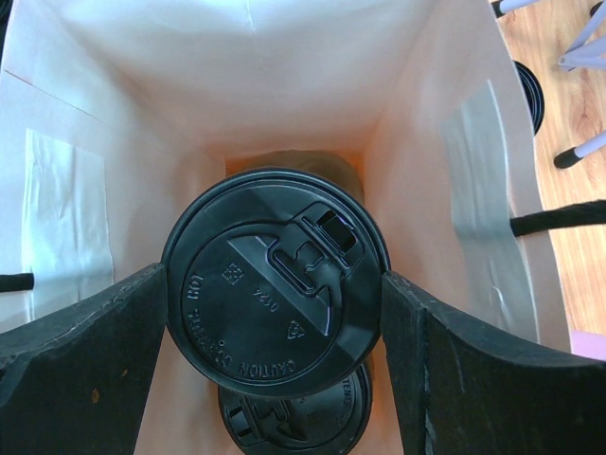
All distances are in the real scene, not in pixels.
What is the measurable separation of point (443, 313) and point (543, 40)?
55.0 centimetres

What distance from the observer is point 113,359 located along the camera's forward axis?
100mm

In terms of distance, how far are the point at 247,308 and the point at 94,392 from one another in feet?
0.199

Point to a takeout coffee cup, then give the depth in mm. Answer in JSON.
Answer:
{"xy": [270, 285], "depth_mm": 143}

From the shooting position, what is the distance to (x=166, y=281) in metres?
0.142

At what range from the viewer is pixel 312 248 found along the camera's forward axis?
0.142 metres

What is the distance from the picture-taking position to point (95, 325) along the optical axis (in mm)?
90

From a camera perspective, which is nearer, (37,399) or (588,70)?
(37,399)

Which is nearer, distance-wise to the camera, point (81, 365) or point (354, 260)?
point (81, 365)

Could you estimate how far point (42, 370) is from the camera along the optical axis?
71 millimetres

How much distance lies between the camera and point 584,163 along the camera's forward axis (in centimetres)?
52.2

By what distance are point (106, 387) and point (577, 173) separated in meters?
0.583

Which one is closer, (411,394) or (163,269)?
(411,394)

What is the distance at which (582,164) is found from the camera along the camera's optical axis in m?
0.521

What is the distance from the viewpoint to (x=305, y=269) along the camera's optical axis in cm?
14.2

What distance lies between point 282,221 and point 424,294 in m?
0.053

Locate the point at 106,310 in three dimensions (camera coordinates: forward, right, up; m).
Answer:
(0.097, -0.048, -0.020)

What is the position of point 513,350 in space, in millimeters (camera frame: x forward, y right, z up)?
(74, 38, -22)
